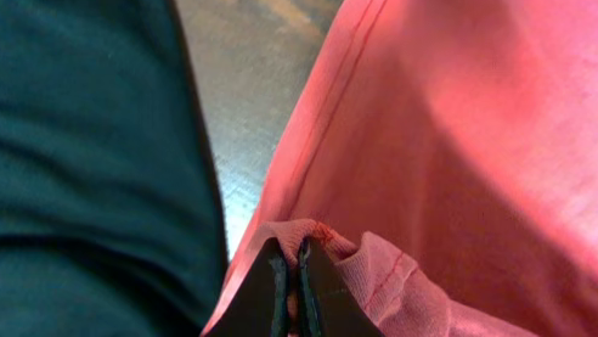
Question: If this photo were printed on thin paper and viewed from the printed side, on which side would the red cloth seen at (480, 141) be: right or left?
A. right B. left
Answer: A

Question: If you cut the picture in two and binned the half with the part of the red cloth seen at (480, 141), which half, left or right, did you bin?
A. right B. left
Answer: A

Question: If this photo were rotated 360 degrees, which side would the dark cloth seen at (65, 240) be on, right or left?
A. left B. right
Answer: A

